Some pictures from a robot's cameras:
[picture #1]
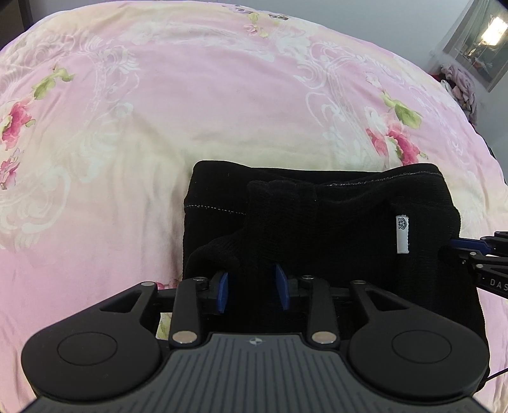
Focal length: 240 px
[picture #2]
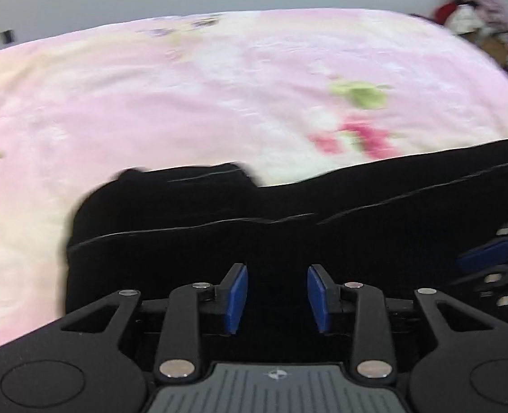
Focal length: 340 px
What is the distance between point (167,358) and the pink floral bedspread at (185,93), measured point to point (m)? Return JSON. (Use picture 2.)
{"value_m": 0.428}

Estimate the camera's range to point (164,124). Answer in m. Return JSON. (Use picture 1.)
{"value_m": 0.226}

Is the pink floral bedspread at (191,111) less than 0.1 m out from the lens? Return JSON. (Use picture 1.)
{"value": false}

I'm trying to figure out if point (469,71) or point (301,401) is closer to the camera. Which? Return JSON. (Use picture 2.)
{"value": "point (301,401)"}

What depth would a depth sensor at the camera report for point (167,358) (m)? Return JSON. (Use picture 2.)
{"value_m": 0.067}

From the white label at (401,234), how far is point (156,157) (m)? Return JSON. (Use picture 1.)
{"value_m": 0.222}

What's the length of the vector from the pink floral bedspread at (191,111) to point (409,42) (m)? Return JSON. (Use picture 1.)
{"value_m": 1.927}

